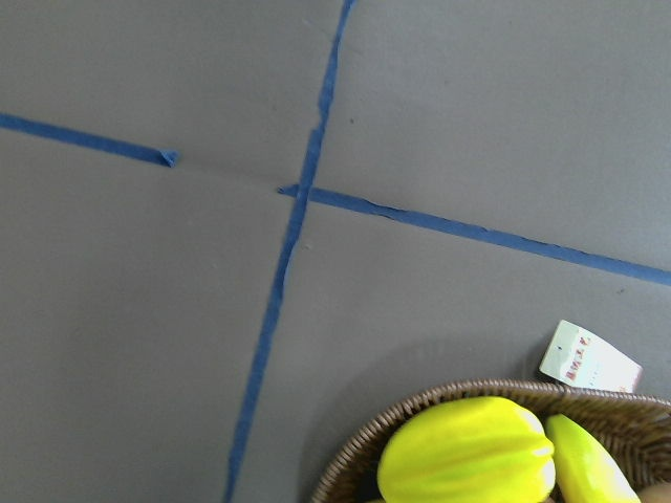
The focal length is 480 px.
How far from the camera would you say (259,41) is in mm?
338

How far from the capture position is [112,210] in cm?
32.9

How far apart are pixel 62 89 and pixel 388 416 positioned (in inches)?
11.99

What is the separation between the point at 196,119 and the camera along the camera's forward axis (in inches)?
13.16

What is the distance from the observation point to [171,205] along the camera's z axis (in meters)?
0.332

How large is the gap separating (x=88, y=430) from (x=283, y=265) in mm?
171

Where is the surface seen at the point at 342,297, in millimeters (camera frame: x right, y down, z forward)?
(4, 33, 339)

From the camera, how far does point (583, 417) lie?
324 mm

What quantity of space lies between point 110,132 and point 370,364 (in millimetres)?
240

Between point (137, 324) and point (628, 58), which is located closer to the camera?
point (137, 324)

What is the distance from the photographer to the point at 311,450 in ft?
1.101

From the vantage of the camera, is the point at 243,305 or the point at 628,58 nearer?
the point at 243,305

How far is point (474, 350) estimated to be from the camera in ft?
1.133

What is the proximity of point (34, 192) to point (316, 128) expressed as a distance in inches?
7.70

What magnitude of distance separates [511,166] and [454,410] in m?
0.176

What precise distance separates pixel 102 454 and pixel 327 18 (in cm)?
33.8

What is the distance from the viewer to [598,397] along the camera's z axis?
303 millimetres

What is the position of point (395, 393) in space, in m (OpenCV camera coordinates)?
(0.041, 0.101, 0.341)

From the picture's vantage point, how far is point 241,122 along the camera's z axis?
0.336m

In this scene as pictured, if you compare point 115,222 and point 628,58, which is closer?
point 115,222

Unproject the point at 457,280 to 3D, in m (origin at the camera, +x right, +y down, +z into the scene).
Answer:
(0.086, 0.022, 0.346)
